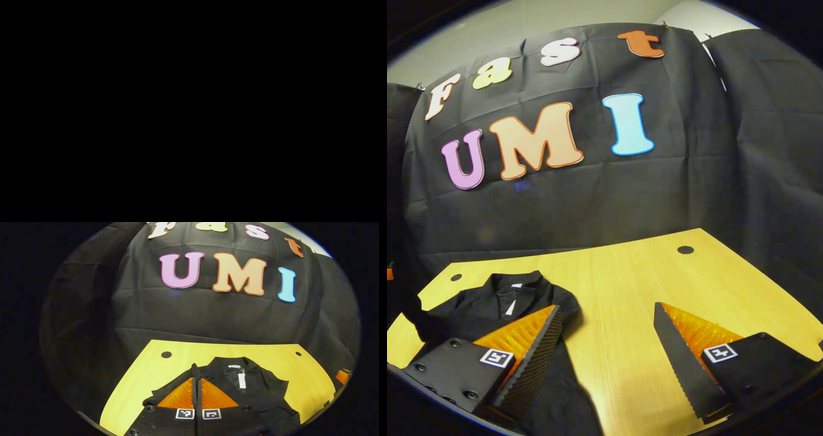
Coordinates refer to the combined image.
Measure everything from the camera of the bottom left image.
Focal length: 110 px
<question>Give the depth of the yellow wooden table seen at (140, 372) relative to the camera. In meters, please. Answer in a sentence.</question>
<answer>Measured from the camera, the yellow wooden table seen at (140, 372) is 0.365 m away.</answer>
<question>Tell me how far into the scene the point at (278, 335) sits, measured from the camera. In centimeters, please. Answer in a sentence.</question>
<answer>Measured from the camera, the point at (278, 335) is 57.2 cm away.</answer>
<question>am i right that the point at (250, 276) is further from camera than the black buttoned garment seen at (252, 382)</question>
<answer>Yes</answer>
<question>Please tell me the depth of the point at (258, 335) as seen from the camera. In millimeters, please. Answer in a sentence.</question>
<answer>The point at (258, 335) sits 622 mm from the camera.</answer>
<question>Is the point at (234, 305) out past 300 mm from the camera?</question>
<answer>Yes</answer>
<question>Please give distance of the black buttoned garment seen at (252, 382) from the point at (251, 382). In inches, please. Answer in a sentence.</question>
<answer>From the black buttoned garment seen at (252, 382) to the point at (251, 382) it is 0.2 in.</answer>
